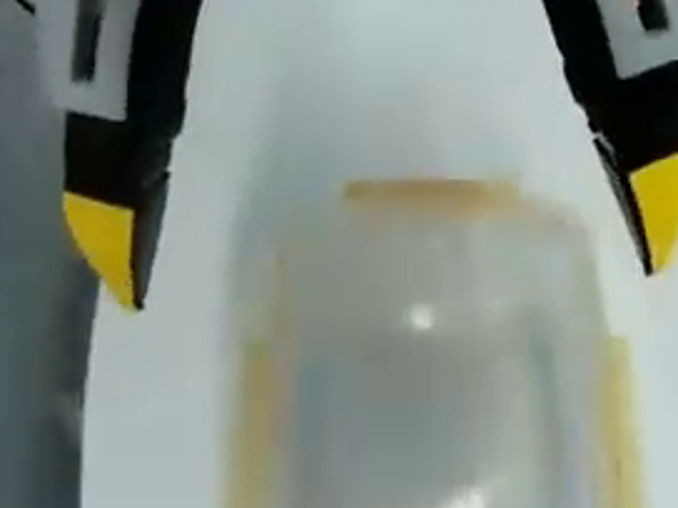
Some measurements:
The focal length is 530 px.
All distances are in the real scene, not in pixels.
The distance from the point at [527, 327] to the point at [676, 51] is 16.1cm.
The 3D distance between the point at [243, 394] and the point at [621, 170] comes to 18.7cm.
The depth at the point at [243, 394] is 23.3cm.
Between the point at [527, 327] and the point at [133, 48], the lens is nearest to the point at [133, 48].
